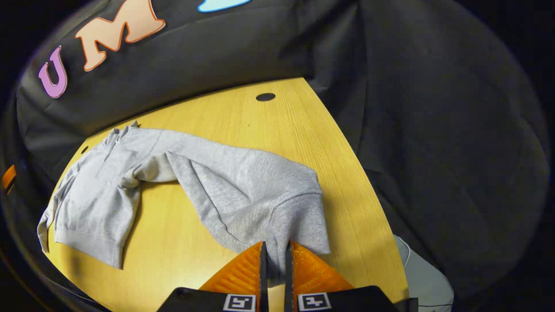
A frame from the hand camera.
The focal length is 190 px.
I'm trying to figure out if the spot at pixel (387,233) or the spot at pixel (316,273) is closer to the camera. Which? the spot at pixel (316,273)
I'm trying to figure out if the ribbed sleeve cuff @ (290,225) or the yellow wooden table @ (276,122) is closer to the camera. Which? the ribbed sleeve cuff
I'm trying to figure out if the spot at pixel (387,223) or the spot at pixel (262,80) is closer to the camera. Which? the spot at pixel (387,223)
